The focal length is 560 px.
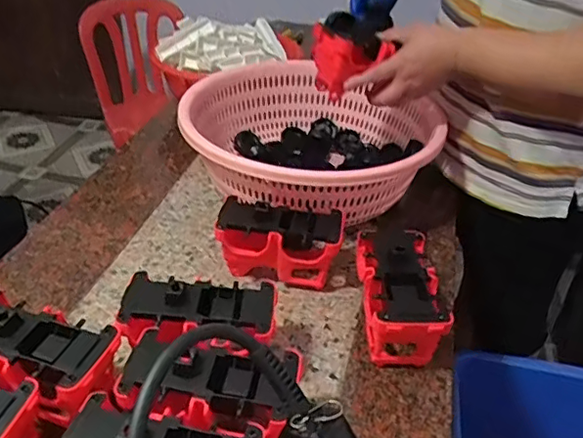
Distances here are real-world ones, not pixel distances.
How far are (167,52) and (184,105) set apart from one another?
26.7 centimetres

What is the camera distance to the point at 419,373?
2.024ft

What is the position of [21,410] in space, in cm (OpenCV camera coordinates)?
(-22.2, 15.7, 46.1)

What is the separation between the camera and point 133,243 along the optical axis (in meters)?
0.786

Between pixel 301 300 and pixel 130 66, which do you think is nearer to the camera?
pixel 301 300

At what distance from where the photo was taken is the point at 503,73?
2.250 ft

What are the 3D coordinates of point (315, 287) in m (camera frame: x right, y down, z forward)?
(0.030, 0.088, 0.712)

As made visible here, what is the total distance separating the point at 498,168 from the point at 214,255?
1.391 feet

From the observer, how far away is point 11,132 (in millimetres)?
2424

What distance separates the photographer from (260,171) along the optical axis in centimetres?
70.2

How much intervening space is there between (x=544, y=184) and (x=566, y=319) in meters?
0.837

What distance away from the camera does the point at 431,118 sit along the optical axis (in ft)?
2.874

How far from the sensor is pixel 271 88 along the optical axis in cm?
96.6

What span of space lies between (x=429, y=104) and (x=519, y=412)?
580 mm

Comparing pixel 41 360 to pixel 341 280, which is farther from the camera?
pixel 341 280

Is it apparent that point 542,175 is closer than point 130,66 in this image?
Yes

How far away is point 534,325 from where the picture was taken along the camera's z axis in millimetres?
1161

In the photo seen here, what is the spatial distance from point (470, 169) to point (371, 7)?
0.919 ft

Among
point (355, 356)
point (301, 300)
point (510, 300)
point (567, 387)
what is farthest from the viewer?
point (510, 300)

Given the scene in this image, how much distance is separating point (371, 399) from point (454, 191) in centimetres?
45.2

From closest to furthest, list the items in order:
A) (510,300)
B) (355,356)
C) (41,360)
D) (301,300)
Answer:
1. (41,360)
2. (355,356)
3. (301,300)
4. (510,300)

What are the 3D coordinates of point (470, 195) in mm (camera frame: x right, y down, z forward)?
(283, -38, 887)

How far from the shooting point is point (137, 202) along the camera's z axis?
0.865m
